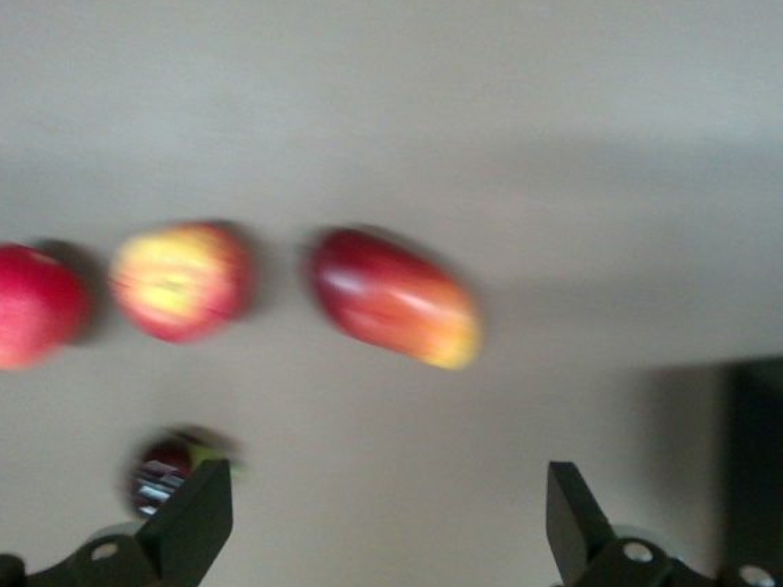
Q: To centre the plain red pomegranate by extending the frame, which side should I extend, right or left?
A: left
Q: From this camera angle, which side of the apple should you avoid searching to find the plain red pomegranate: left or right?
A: right
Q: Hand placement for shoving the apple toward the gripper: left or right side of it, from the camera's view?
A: left
